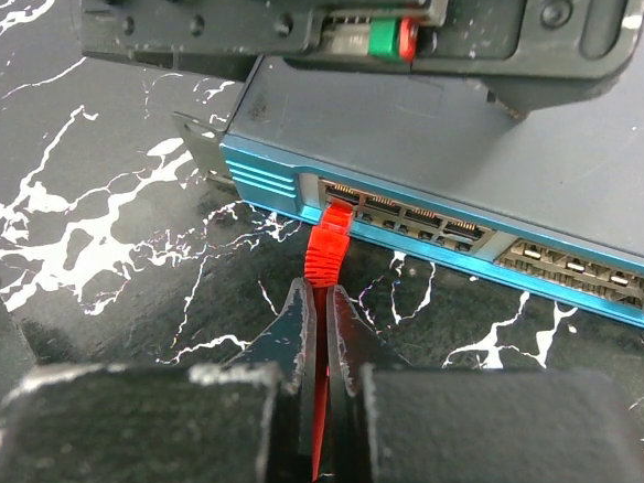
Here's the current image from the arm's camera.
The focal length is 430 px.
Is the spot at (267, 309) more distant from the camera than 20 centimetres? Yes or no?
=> No
